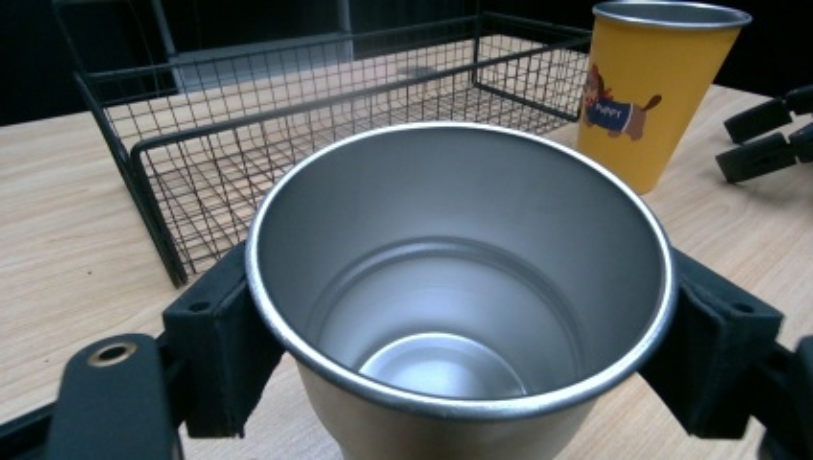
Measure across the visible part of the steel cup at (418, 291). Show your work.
True size ≈ 6.4 cm
Edge pixels: (252, 291), (677, 291)
Size in the image = 677 - 252 = 425 px
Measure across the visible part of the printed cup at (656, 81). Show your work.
True size ≈ 7.4 cm
Edge pixels: (592, 45), (698, 106)
Size in the image = √((698 - 592)² + (106 - 45)²) = 122 px
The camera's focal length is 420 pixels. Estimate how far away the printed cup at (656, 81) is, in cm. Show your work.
Distance from the camera = focal length · true size / size in the image = 420 · 7.4 / 122 = 25.5 cm
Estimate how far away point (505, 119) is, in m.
0.405
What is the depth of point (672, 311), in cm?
6.1
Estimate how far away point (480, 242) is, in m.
0.111
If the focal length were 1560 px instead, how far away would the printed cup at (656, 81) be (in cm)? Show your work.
Distance from the camera = focal length · true size / size in the image = 1560 · 7.4 / 122 = 94.6 cm
